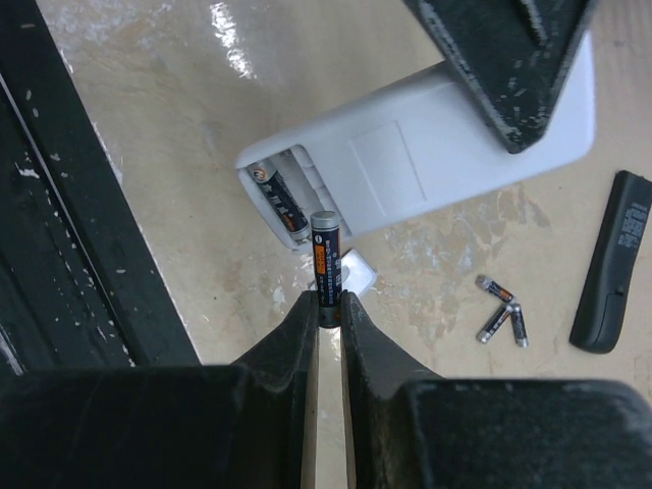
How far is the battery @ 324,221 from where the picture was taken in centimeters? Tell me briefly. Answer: Roughly 13.1cm from the viewpoint.
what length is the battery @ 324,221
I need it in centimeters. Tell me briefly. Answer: Roughly 4.2cm.
